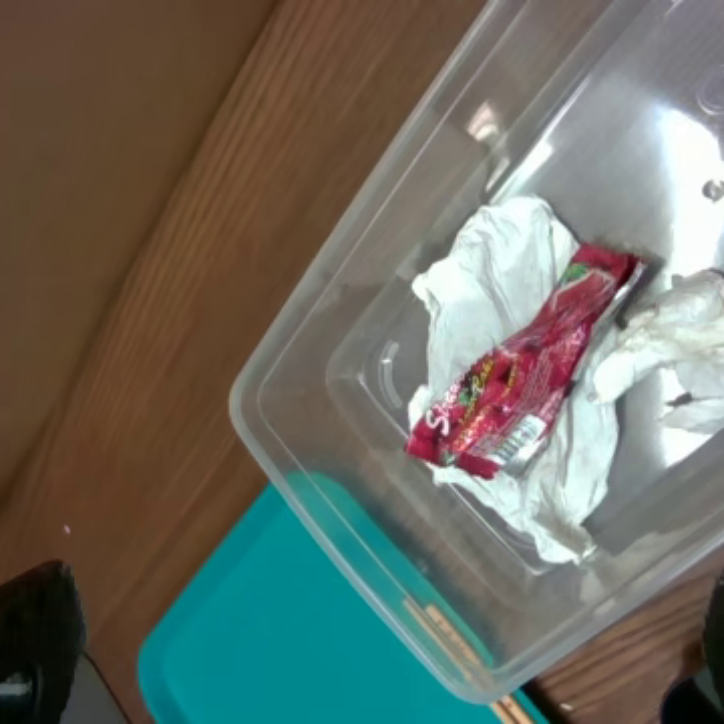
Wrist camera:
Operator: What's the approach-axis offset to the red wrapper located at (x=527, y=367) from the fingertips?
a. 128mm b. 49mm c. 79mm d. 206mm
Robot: d
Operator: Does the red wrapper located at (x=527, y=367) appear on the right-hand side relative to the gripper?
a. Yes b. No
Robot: a
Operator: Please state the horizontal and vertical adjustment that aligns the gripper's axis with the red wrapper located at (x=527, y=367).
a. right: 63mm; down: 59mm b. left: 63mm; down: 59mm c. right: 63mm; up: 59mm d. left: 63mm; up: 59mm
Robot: a
